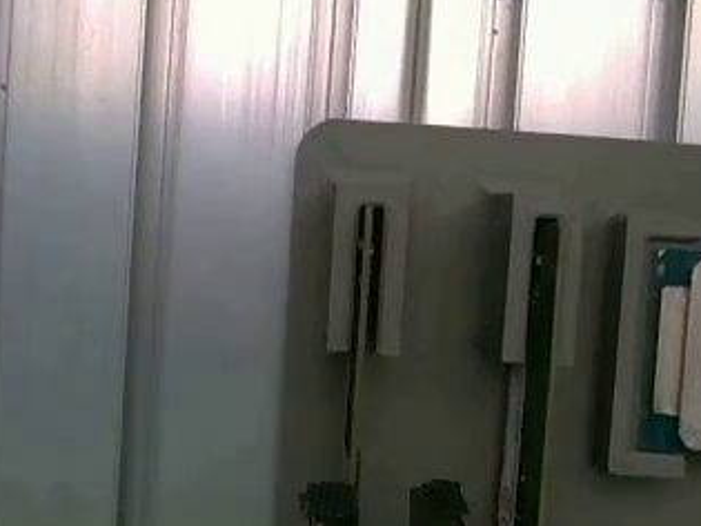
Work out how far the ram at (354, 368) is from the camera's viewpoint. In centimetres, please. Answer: 18.7 cm
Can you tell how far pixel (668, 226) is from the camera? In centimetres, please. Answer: 19.3 cm
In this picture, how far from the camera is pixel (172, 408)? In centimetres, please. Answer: 20.8 cm
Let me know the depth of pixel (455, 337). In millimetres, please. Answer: 204 mm
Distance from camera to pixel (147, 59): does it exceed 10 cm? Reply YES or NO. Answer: YES
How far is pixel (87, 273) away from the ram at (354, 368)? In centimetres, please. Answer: 6.9 cm
